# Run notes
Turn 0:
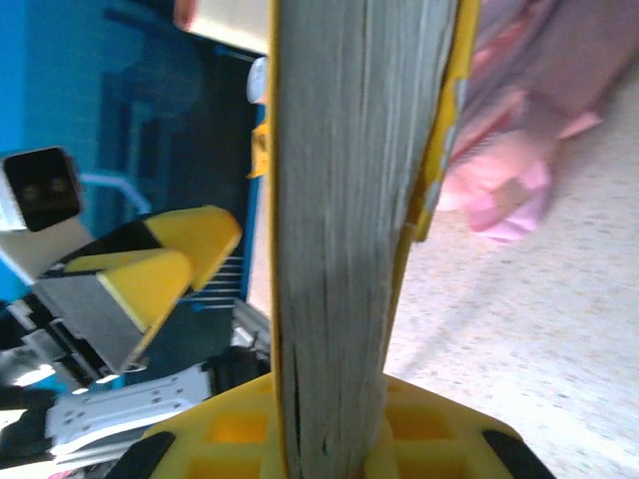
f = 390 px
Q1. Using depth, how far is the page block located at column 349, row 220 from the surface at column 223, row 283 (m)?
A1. 0.847 meters

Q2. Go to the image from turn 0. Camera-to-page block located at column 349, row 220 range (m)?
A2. 0.054 meters

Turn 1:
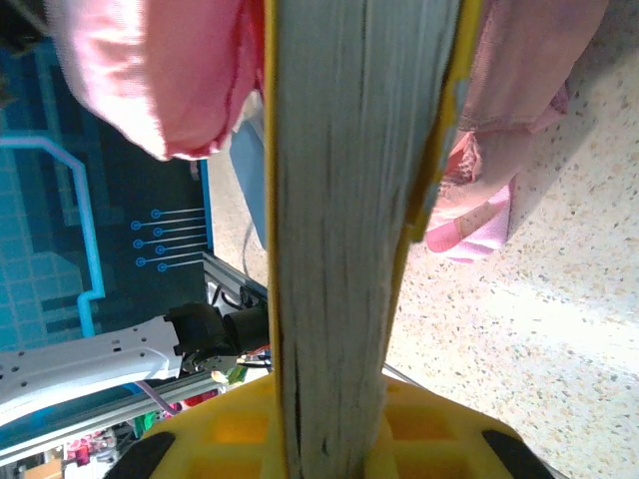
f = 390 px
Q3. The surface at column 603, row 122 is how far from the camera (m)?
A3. 0.203 meters

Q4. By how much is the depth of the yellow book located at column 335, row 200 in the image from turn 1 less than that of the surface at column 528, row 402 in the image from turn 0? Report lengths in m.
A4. 0.264 meters

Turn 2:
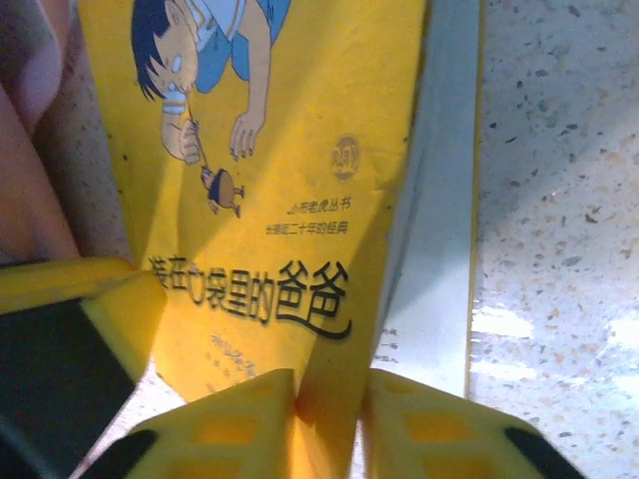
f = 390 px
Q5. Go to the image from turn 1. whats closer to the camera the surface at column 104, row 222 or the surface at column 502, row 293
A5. the surface at column 502, row 293

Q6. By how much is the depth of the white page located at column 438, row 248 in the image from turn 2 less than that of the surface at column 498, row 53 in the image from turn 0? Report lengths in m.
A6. 0.156 meters

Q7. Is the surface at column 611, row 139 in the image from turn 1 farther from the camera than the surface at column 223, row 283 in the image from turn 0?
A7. no

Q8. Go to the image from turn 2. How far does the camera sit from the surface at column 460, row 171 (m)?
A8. 0.115 meters

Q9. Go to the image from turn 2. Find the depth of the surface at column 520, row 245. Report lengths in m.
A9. 0.114 meters

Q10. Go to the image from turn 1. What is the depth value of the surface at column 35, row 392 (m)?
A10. 0.388 meters

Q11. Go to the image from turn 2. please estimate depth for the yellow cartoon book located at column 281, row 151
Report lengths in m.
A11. 0.111 meters

